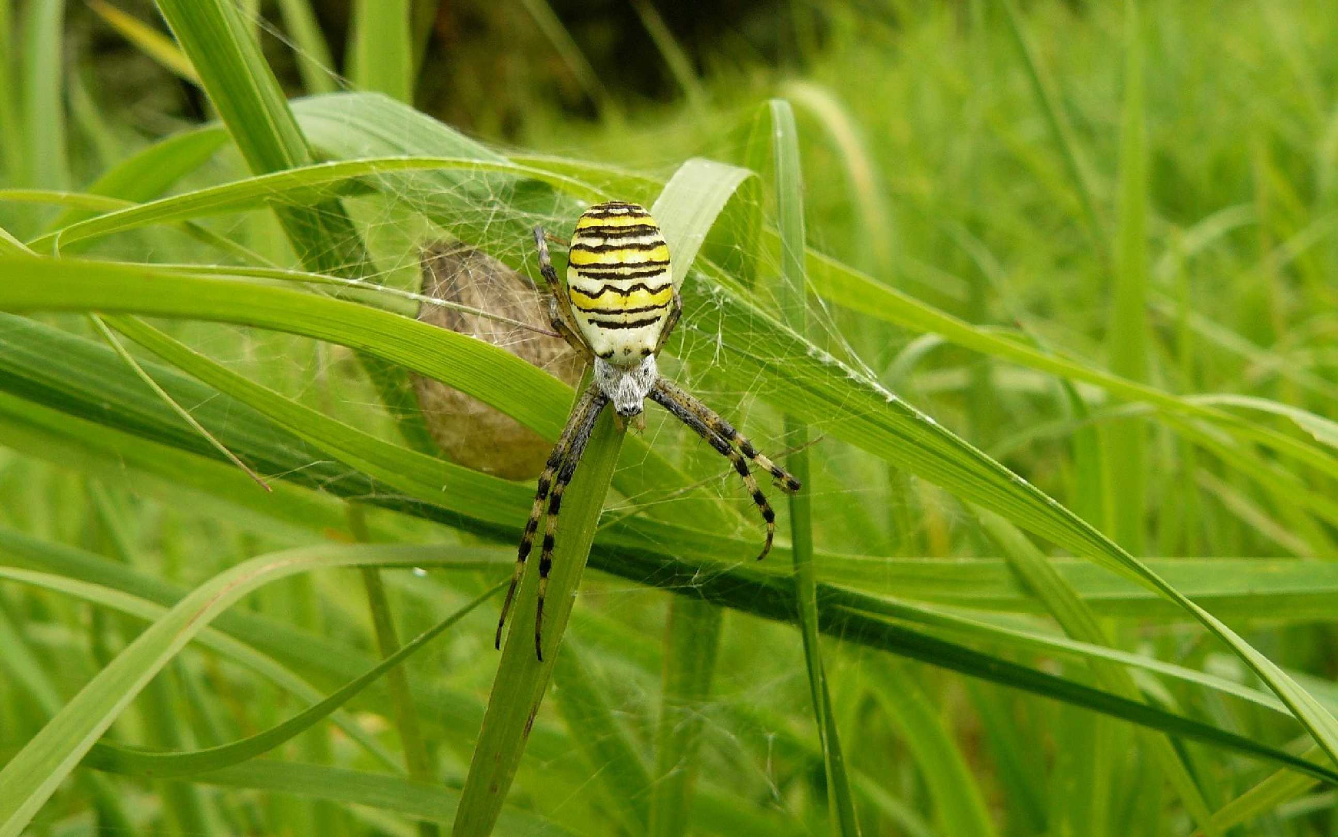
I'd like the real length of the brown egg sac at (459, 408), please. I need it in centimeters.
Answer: Roughly 1.8 cm
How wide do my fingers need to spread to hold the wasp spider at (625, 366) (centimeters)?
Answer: Roughly 2.3 cm
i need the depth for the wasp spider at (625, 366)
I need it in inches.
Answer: Roughly 3.6 in
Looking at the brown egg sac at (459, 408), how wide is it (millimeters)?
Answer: Roughly 13 mm
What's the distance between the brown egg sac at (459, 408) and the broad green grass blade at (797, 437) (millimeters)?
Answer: Roughly 26 mm
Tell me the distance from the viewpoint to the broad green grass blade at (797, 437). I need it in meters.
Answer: Roughly 0.086 m
